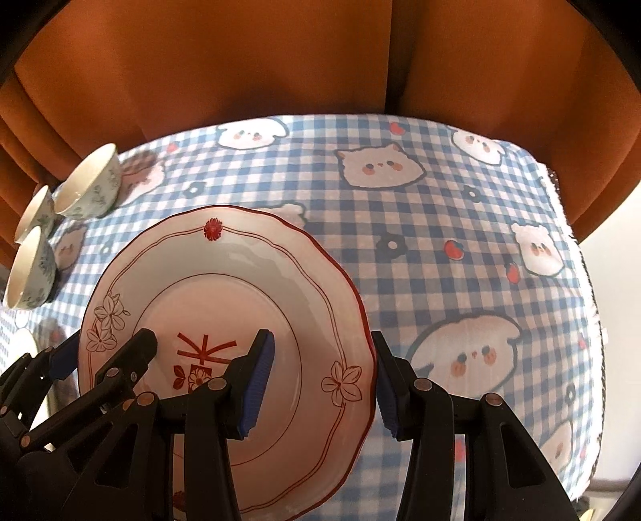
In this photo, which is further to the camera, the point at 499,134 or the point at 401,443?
the point at 499,134

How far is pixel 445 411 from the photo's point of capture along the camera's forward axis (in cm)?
5.9

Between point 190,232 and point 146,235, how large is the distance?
0.106ft

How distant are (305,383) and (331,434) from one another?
0.029 m

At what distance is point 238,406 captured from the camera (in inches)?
2.56

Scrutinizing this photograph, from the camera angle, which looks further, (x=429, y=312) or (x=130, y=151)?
(x=130, y=151)

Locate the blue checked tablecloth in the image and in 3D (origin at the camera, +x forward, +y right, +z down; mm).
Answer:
(441, 249), at (216, 118, -25)

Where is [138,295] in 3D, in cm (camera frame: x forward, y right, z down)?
(12.7, -11.5, 1.3)

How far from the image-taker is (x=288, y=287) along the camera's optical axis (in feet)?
0.395

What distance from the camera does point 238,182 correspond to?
0.258 m

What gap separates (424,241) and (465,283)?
0.185 feet

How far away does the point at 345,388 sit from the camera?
93mm

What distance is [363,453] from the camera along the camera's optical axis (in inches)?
5.75

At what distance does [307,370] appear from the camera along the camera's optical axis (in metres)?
0.110

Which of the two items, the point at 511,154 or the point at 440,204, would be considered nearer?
the point at 440,204

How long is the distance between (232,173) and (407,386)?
0.928ft

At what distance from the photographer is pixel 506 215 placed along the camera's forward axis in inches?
9.33

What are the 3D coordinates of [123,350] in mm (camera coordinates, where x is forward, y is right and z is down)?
(94, -101, 39)
